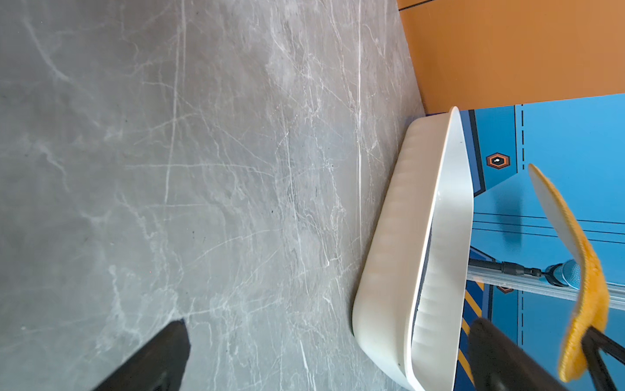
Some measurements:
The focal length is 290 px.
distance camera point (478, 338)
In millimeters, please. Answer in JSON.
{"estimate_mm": 93}
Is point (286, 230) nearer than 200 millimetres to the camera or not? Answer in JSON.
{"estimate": false}
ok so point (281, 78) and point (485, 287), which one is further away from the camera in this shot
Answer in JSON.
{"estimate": "point (485, 287)"}
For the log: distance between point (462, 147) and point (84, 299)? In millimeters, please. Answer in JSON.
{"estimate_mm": 499}
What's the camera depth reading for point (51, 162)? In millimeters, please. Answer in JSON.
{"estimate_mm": 126}
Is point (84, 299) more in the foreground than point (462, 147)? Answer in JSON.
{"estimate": true}
